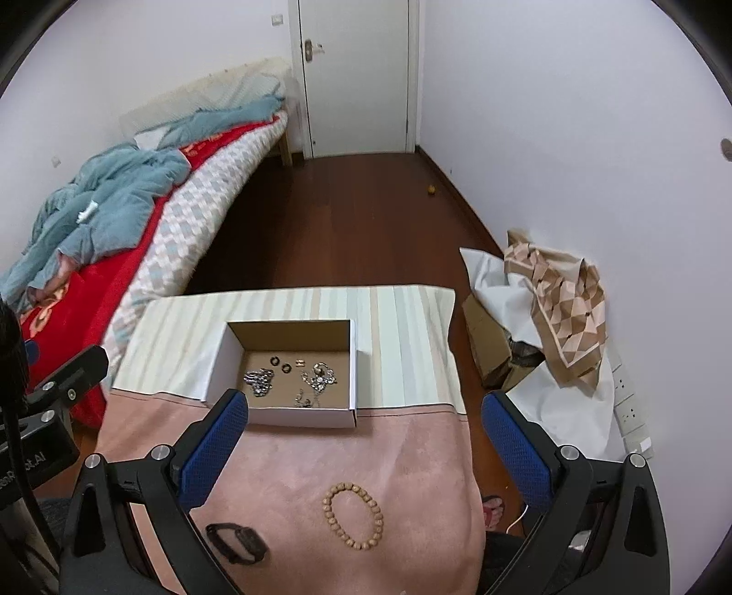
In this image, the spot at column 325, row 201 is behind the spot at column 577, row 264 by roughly 96.6 cm.
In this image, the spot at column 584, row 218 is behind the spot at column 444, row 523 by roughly 34.1 cm.
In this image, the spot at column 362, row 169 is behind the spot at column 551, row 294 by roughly 122.0 cm.
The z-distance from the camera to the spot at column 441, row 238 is 133.4 cm.
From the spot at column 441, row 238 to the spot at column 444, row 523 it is 127.7 cm.
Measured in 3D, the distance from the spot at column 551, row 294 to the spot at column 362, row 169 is 167.6 cm.
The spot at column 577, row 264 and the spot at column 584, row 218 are 14.2 cm apart.
